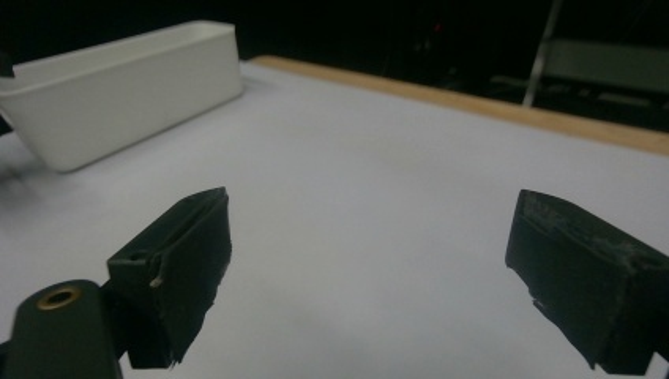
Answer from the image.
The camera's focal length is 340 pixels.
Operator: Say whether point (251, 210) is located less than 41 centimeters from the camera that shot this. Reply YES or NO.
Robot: YES
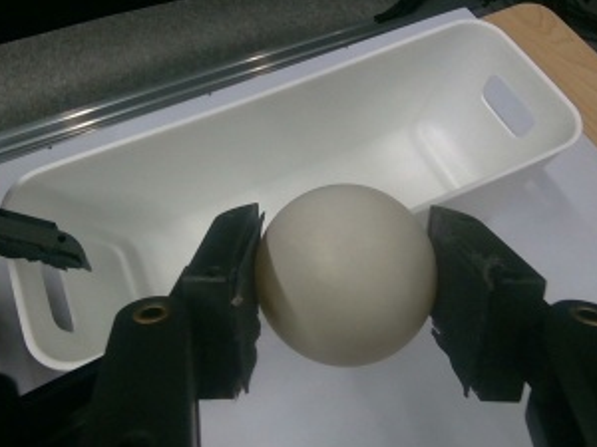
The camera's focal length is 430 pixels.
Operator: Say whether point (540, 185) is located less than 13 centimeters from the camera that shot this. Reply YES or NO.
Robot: NO
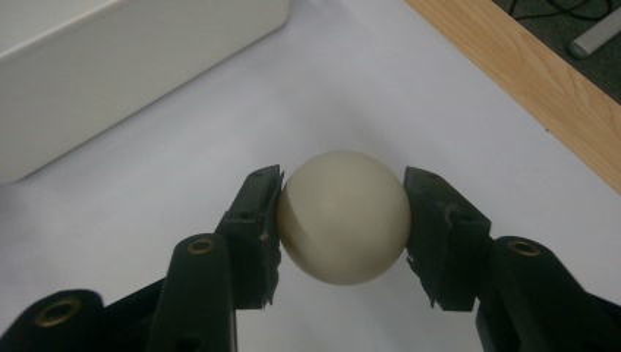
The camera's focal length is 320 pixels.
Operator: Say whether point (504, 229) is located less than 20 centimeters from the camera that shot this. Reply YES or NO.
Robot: NO
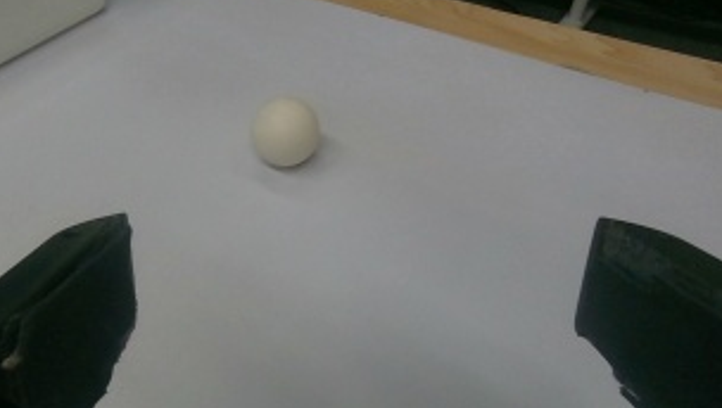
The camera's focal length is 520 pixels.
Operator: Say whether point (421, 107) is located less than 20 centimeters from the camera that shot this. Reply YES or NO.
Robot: NO
